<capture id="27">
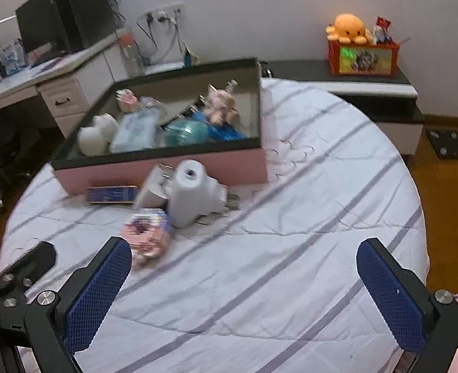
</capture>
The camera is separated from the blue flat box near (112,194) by 30.3 cm.
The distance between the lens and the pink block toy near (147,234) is 24.0 cm.
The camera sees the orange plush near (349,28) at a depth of 92.2 cm.
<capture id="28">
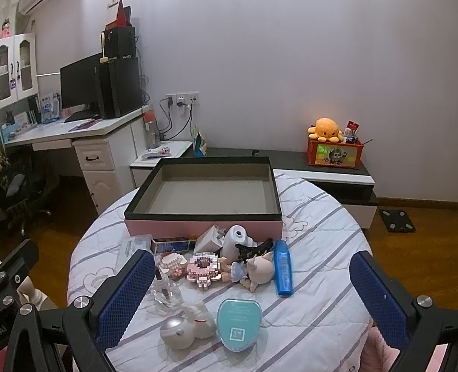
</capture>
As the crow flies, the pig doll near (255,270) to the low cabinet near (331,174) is 107.9 cm.
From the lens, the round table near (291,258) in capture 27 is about 22.1 cm away.
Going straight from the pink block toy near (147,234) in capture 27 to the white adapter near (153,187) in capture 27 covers 4.7 cm.
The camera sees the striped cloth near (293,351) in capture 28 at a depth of 21.8 cm.
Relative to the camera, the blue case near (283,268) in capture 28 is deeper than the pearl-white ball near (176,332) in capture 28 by 10.7 cm.
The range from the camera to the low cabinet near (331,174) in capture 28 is 122.2 cm.
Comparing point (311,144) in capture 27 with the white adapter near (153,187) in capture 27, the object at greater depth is point (311,144) in capture 27.
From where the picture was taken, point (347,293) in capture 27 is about 18.6 cm away.
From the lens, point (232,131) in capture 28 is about 154.1 cm away.
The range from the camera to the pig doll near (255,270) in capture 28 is 30.6 cm.
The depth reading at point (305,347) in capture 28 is 22.0 cm.
